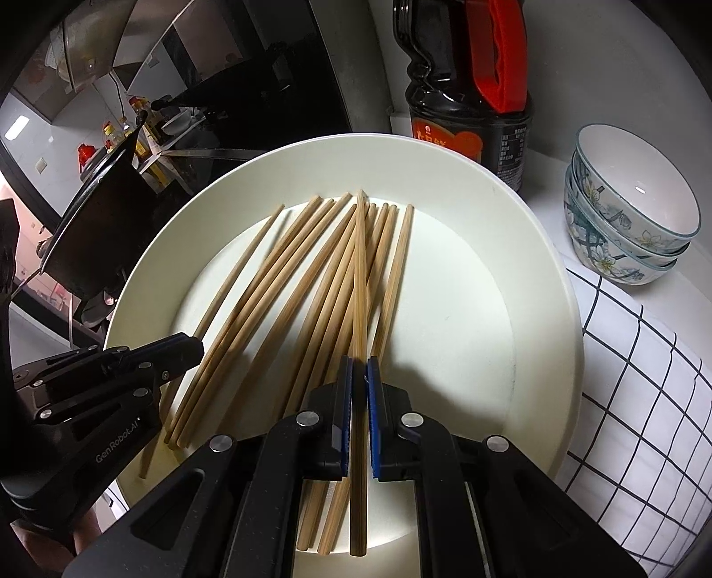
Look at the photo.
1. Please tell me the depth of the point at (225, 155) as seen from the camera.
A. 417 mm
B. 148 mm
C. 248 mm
A
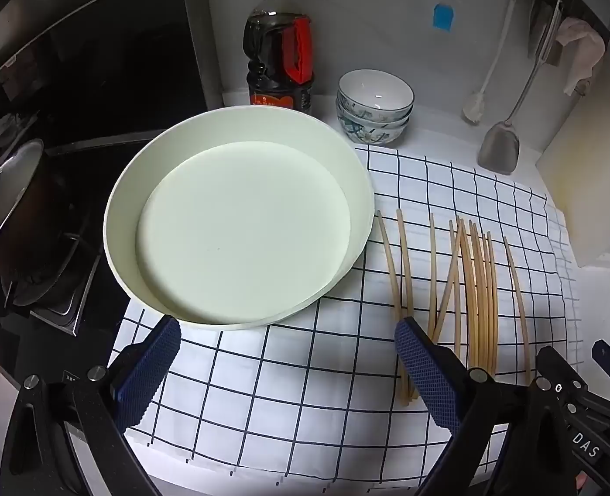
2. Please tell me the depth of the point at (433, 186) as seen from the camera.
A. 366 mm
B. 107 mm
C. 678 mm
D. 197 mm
A
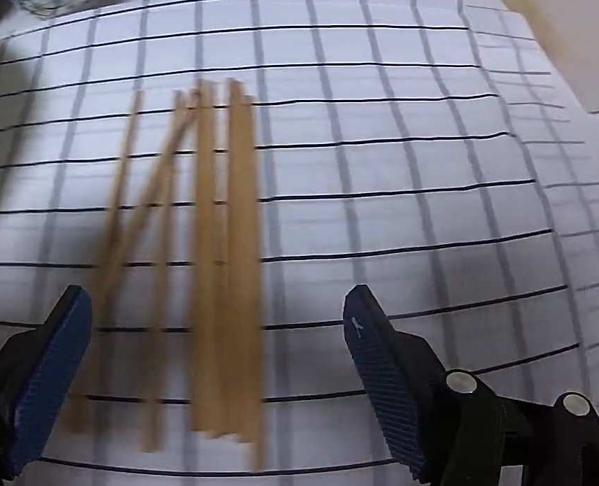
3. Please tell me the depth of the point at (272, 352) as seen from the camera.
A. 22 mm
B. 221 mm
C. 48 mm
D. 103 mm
B
